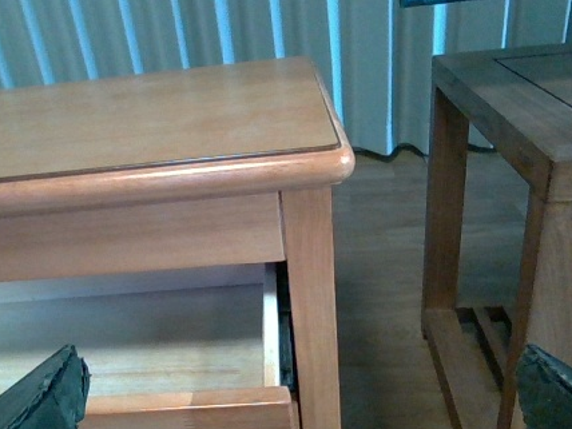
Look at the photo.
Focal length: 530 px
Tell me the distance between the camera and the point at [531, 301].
Approximately 0.432 m
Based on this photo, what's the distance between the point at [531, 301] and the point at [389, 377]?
Approximately 0.436 m
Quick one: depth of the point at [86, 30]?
Approximately 1.446 m
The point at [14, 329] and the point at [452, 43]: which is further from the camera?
The point at [452, 43]
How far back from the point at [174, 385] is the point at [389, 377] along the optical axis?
Approximately 0.380 m
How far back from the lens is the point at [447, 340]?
Approximately 0.819 m
